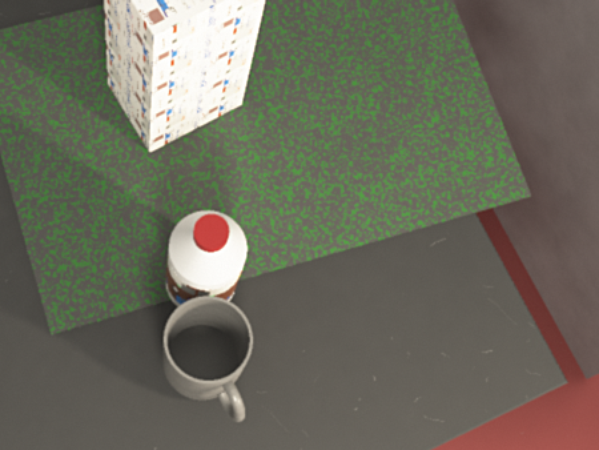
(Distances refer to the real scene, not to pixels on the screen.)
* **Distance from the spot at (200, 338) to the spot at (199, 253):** 0.145 m
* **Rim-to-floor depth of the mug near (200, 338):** 0.096 m
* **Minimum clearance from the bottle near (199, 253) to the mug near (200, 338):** 0.006 m
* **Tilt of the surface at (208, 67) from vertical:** 0 degrees
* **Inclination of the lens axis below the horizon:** 71 degrees
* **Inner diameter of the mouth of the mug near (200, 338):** 0.071 m
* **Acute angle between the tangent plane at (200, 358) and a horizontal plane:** 0 degrees
